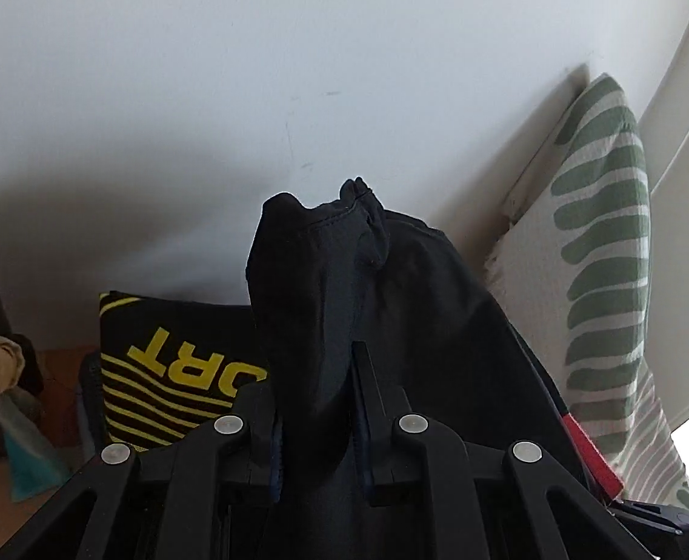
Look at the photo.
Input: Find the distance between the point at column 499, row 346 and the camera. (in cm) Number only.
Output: 17.2
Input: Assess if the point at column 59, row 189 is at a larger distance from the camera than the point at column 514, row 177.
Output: No
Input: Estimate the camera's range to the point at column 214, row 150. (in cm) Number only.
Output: 19.6
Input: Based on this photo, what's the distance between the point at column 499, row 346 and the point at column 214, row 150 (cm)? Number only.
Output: 18.9
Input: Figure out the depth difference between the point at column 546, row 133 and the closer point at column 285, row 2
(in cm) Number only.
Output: 24.2
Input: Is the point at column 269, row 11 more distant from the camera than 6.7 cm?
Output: Yes
